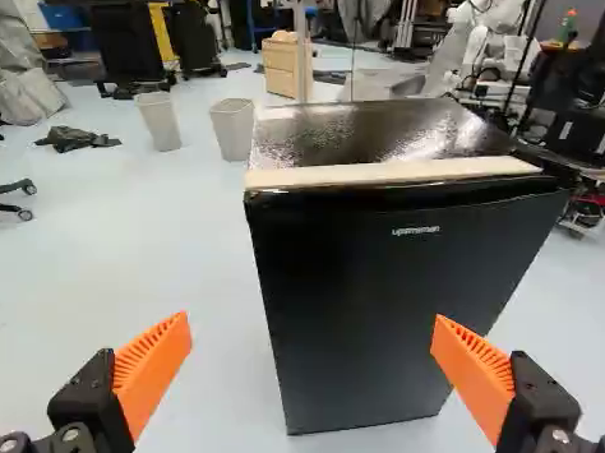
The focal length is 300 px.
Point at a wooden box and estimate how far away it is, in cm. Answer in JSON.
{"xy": [278, 66], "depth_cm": 353.3}
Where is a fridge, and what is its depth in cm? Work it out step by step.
Position in the image: (392, 300)
Endpoints: (256, 271), (536, 257)
Size in pixels = √((536 - 256)² + (271 - 257)²) = 280 px
Real size ≈ 47.5 cm
Distance = focal length · real size / size in pixels = 300 · 47.5 / 280 = 50.9 cm
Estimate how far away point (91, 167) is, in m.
2.330
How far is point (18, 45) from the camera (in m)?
2.999
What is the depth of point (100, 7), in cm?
331.1
